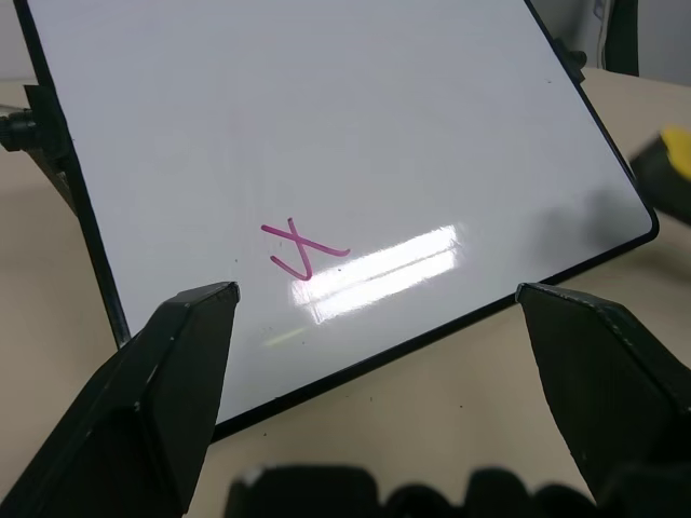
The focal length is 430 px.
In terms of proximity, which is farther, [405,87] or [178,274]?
[405,87]

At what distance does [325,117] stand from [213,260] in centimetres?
8.8

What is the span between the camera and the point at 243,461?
0.146 metres

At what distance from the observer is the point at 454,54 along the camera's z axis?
0.242 meters

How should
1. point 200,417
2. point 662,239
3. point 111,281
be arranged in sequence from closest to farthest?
point 200,417 → point 111,281 → point 662,239

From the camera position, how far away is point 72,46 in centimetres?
17.9

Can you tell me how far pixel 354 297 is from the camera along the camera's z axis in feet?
0.589

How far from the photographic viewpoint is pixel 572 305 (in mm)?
82

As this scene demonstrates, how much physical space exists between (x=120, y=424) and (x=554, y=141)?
255mm

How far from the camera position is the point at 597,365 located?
0.241ft

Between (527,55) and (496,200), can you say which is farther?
(527,55)

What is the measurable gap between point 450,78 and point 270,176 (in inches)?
4.82

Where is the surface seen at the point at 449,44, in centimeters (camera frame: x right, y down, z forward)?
(6.0, -12.5, 24.4)

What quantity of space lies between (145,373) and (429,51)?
0.767 ft

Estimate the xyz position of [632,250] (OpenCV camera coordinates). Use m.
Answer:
(0.162, -0.006, 0.238)

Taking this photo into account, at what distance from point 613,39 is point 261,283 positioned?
90.5cm

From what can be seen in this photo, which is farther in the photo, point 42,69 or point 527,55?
point 527,55

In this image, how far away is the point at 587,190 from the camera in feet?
0.782

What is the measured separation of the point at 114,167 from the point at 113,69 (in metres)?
0.047

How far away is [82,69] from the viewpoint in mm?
177

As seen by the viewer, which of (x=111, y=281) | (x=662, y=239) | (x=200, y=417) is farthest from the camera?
(x=662, y=239)

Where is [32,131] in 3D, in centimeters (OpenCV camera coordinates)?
(-12.0, -5.0, 16.2)

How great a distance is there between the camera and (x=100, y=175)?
166 mm
